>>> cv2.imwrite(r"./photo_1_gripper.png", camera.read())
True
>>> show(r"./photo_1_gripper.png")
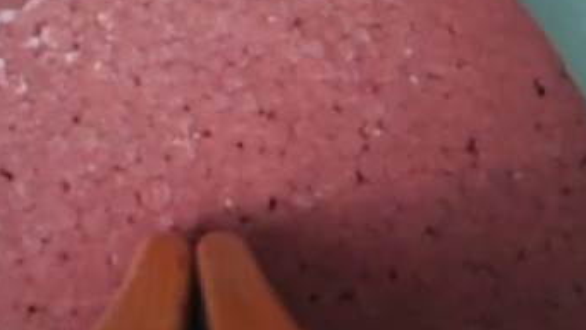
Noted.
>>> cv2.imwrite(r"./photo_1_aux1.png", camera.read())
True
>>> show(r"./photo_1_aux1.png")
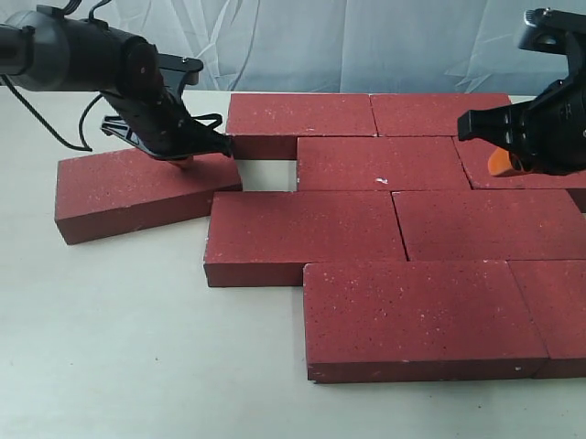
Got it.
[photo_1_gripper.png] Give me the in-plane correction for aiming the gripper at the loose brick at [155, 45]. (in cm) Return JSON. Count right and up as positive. {"right_cm": -0.6, "up_cm": 3.2}
